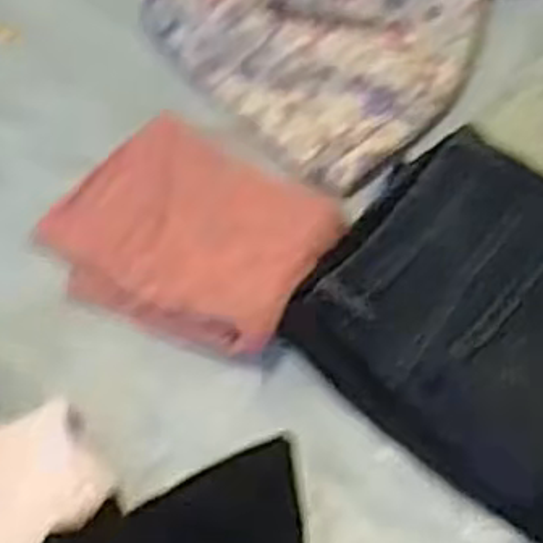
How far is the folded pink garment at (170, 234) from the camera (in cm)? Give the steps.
Edge pixels: (44, 214), (275, 333)
Real size: about 23.7 cm
Size in the image = sqrt((275 - 44)^2 + (333 - 214)^2) = 260 px
Focal length: about 1010 px
Depth = focal length * real size / size in the image = 1010 * 23.7 / 260 = 92.1 cm
